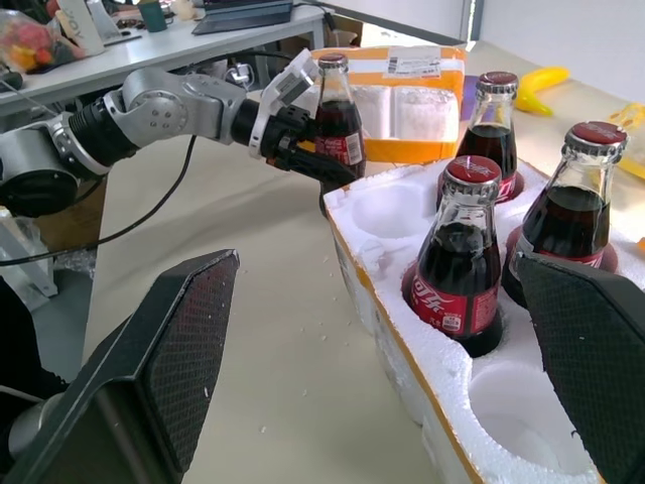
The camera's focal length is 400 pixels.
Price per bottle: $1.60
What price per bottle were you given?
The price I was given is $1.60 per bottle.
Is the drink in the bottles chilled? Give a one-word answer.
Unknown
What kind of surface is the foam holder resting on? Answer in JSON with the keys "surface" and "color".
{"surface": "tabletop", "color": "beige"}
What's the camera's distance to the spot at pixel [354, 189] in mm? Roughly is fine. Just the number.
329
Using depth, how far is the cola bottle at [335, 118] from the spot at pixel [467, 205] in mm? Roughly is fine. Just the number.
217
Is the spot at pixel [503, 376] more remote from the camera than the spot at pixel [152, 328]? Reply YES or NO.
YES
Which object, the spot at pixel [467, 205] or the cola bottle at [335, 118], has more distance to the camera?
cola bottle at [335, 118]
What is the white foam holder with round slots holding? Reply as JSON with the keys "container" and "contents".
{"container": "white foam holder", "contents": "glass bottles of dark soda"}
